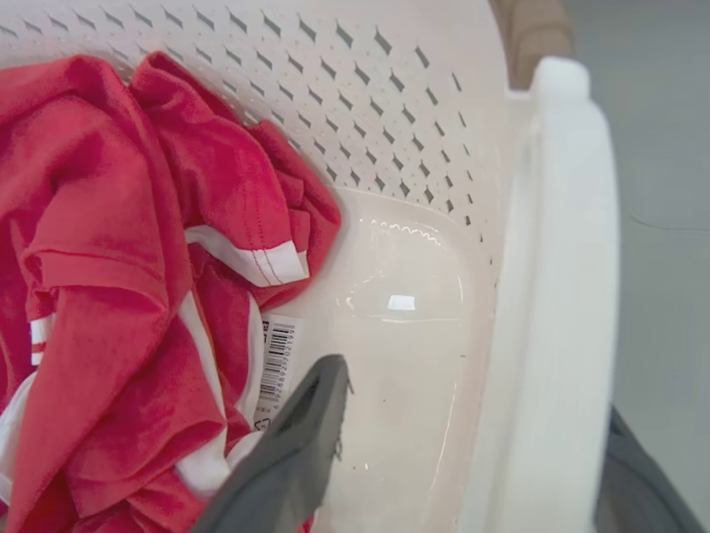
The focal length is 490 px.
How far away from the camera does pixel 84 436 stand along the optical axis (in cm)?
16.1

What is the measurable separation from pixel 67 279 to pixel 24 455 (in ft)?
0.180

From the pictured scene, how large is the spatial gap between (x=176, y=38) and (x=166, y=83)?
0.052 feet

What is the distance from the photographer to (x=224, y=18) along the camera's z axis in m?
0.157

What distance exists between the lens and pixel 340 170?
0.198m

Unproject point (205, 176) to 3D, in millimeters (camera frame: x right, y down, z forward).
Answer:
(-52, -31, 194)

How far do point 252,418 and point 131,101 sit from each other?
117 millimetres

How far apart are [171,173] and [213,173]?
0.014 meters

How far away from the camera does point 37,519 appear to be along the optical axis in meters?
0.167

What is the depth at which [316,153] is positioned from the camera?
19.7 cm

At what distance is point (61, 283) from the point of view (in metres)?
0.164

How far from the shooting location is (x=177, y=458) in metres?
0.160

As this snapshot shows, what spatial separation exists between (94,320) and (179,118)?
7.6 centimetres

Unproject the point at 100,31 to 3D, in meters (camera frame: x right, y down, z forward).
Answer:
(-0.080, -0.074, 0.180)

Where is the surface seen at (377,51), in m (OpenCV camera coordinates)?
(0.007, -0.057, 0.139)

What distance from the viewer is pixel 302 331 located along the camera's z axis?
0.203 meters

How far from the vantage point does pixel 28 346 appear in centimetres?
18.4

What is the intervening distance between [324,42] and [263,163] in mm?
57
